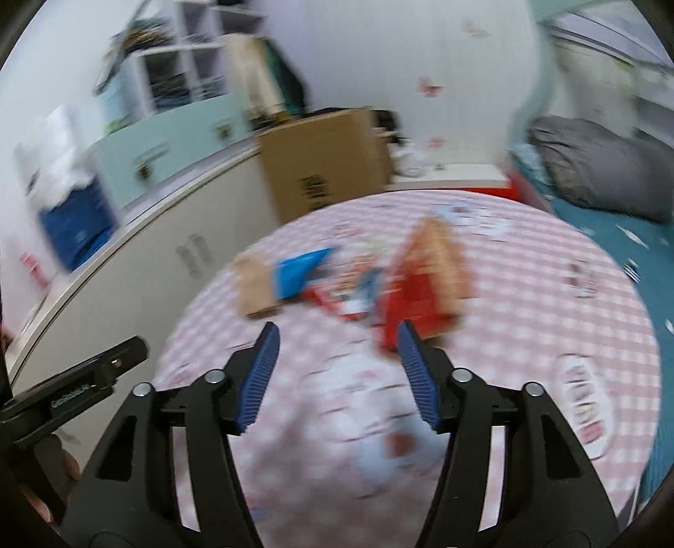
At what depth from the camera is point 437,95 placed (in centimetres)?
122.6

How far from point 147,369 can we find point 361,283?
730 millimetres

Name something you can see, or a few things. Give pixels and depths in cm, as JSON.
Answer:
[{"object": "tan bag", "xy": [252, 287], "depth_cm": 26.2}]

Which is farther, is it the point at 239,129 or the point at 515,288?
the point at 239,129

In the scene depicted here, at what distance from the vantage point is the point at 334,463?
5.28 inches

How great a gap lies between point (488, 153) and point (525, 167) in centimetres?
28.0

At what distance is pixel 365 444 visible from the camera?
0.466 feet

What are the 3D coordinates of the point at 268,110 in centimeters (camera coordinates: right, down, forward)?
(-33.3, -70.9, 105.8)

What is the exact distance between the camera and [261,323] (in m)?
0.26

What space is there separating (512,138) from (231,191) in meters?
1.58

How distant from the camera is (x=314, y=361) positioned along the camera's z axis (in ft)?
0.69

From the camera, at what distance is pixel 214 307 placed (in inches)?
11.75

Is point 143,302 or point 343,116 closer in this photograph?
point 143,302

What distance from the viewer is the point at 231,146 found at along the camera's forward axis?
1.00 meters

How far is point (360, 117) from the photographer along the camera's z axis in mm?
900

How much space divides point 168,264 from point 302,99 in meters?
1.05

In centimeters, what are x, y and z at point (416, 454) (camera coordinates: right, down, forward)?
(5.0, 12.6, 12.8)

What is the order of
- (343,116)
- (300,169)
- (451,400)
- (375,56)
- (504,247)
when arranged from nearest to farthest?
(451,400), (504,247), (343,116), (300,169), (375,56)
